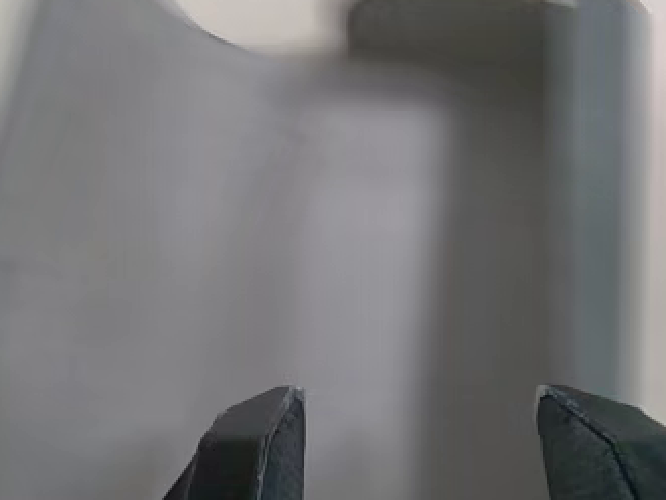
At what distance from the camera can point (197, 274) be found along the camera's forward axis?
151mm

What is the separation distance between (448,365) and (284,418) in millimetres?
58

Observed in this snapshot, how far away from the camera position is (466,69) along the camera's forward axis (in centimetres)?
16.5

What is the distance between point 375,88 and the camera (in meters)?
0.165

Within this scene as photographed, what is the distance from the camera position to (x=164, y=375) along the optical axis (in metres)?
0.143

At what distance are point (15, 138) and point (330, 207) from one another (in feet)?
0.207

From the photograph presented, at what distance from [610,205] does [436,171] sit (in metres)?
0.033

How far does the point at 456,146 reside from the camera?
0.159m

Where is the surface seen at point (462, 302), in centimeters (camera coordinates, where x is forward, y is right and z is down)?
(14.6, 2.4, 1.0)

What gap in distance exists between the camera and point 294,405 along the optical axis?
0.101 m

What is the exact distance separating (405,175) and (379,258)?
1.8 cm

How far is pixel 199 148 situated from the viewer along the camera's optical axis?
0.161 m

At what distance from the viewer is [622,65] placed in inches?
6.44

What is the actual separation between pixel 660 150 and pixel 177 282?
0.313ft

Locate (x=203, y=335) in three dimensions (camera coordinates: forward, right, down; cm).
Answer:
(14.6, -2.4, 1.6)

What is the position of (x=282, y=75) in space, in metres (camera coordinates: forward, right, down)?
(0.167, -0.010, -0.035)

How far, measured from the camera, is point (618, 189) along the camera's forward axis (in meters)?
0.152

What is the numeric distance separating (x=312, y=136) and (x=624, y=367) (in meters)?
0.073
